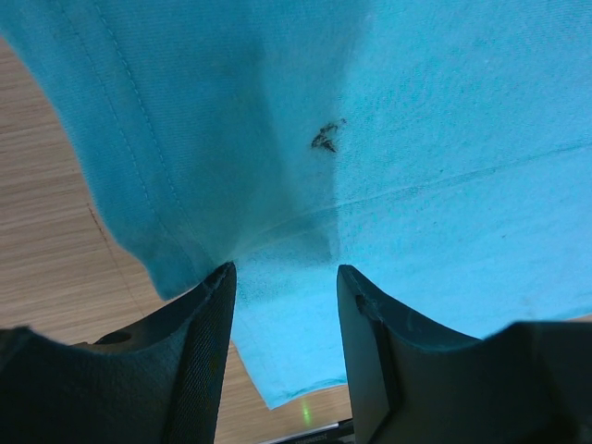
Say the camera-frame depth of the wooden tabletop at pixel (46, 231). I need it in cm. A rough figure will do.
~12cm
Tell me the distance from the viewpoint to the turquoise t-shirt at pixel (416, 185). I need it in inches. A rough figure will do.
~5in
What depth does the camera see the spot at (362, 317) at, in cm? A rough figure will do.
~10cm
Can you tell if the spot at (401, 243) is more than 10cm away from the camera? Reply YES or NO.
YES
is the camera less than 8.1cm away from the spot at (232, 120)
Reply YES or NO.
NO
